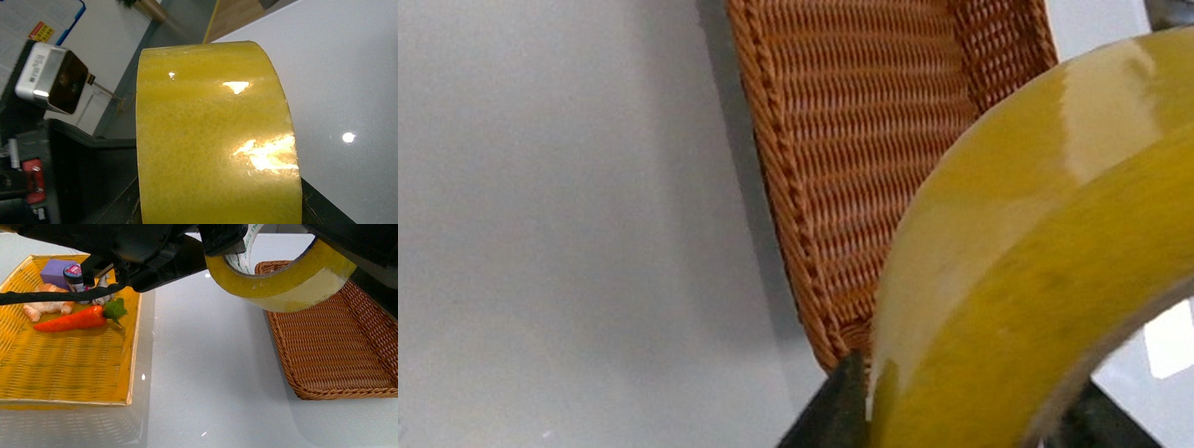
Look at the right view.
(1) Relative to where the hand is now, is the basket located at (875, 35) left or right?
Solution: Left.
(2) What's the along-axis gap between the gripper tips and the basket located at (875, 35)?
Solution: About 39 cm.
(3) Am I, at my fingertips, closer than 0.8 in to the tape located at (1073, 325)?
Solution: No.
